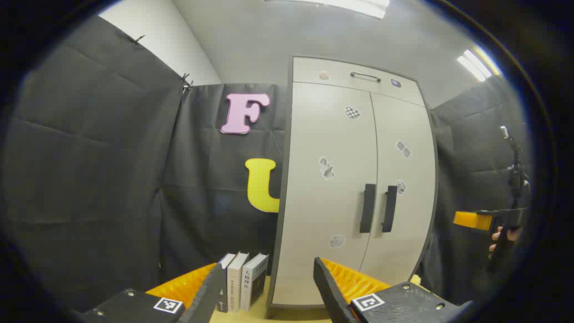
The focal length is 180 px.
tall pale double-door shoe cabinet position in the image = <333, 195>
